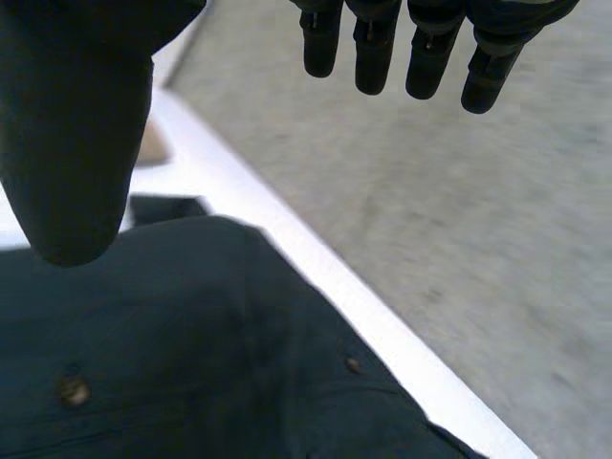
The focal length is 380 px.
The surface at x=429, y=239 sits 0.63 m from the camera.
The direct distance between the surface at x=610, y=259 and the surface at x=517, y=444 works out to 0.30 m.
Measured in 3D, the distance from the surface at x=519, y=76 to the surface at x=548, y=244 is 0.25 m.
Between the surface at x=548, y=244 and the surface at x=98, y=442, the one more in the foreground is the surface at x=98, y=442.
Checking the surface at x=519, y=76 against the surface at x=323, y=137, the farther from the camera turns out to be the surface at x=323, y=137.
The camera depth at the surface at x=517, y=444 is 0.56 m.
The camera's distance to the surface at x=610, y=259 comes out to 0.51 m.
